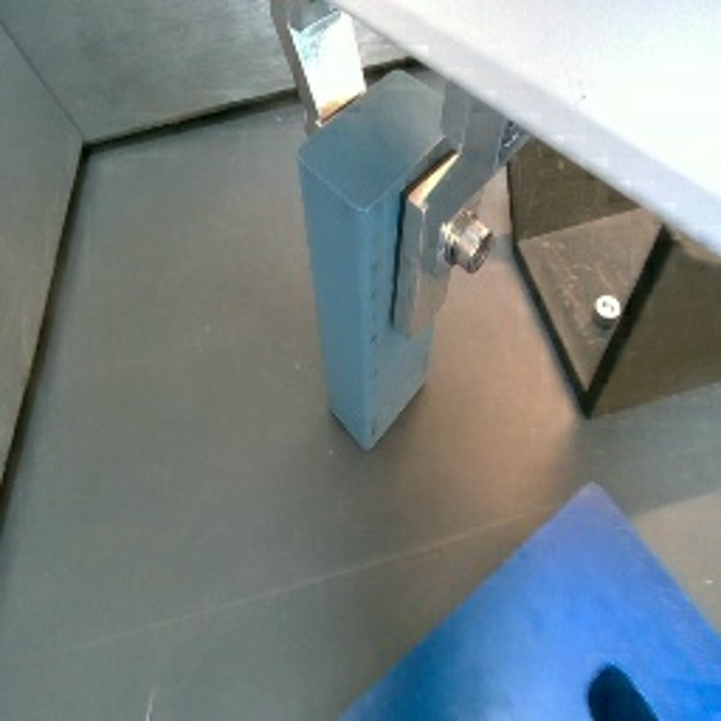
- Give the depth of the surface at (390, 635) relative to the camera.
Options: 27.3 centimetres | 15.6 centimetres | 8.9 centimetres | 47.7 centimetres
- 15.6 centimetres
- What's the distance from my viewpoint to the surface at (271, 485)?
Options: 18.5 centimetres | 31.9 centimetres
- 18.5 centimetres
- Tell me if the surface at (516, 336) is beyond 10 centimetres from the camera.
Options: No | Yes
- Yes
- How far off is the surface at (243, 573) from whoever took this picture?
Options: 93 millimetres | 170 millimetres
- 170 millimetres
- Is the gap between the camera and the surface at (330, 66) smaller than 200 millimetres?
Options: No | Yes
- Yes
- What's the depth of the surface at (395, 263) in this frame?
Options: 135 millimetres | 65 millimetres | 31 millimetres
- 135 millimetres
